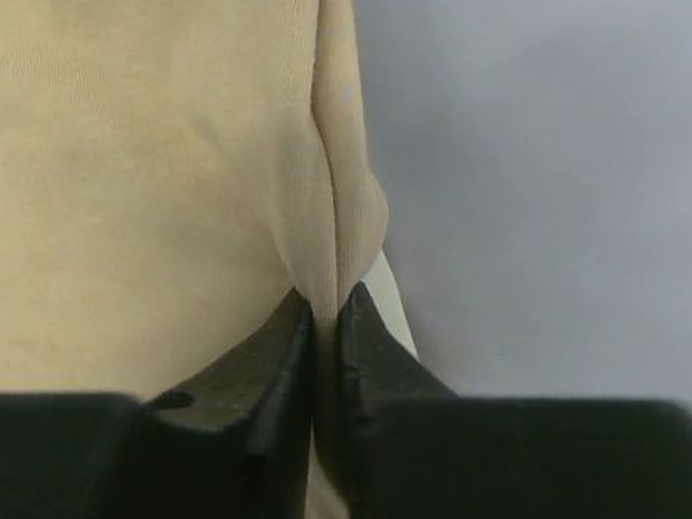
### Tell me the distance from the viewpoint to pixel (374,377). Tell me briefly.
In camera coordinates, pixel (374,377) has a depth of 8.8 centimeters.

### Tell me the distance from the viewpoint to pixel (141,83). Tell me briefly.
In camera coordinates, pixel (141,83) has a depth of 19.7 centimeters.

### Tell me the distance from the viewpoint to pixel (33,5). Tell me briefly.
In camera coordinates, pixel (33,5) has a depth of 19.8 centimeters.

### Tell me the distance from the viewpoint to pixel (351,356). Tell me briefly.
In camera coordinates, pixel (351,356) has a depth of 9.5 centimeters.

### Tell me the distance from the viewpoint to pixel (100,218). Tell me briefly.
In camera coordinates, pixel (100,218) has a depth of 19.9 centimeters.

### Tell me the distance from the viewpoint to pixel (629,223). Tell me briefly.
In camera coordinates, pixel (629,223) has a depth of 22.0 centimeters.

